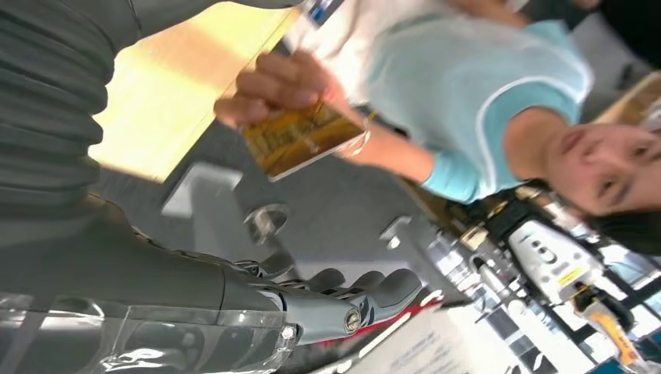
Determine whether point <532, 238> is positioned at a distance of less than 0.8 m from the camera. Return a boolean.
False

I'd like the distance from the camera to point <381, 265>. Measure in meters.
4.20 m.

Which object, point <616, 345> or point <580, 278>, has more distance to the camera?
Point <580, 278>.

Measure point <532, 238> to point <510, 215>, straight line. Measure in meters.
0.16 m.

Give me the range from the camera to point <510, 215>. Measure in meters.
1.74 m.

Camera distance of point <210, 72>? Measure in meters.
0.47 m.

Estimate the camera's range to point <155, 117>. Measure in meters.
0.48 m.

